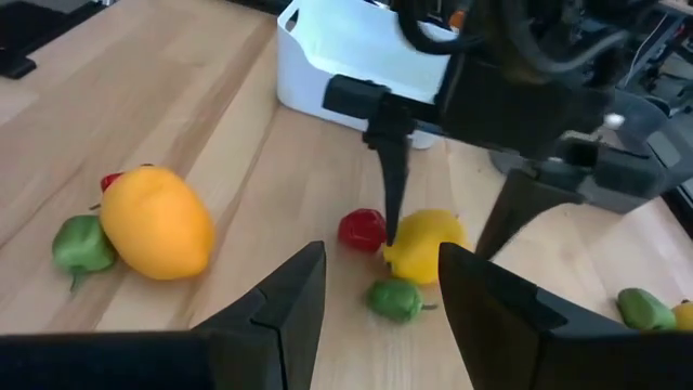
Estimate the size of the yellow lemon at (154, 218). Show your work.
True size ≈ 7.2 cm
Edges: (124, 173), (192, 275)
Size in pixels = √((192 - 124)² + (275 - 173)²) = 123 px
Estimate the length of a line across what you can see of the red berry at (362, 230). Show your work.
True size ≈ 3.1 cm
Edges: (362, 209), (362, 250)
Size in pixels = 250 - 209 = 41 px
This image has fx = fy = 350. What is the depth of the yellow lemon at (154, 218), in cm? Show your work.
Depth = focal length × true size / size in pixels = 350 × 7.2 / 123 = 20.5 cm
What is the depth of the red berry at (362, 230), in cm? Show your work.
Depth = focal length × true size / size in pixels = 350 × 3.1 / 41 = 26.5 cm
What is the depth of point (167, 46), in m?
0.384
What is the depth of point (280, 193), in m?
0.293
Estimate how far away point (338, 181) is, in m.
0.320
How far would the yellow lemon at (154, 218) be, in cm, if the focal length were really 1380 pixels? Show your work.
Depth = focal length × true size / size in pixels = 1380 × 7.2 / 123 = 80.8 cm
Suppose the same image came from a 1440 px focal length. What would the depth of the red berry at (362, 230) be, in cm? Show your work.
Depth = focal length × true size / size in pixels = 1440 × 3.1 / 41 = 108.9 cm
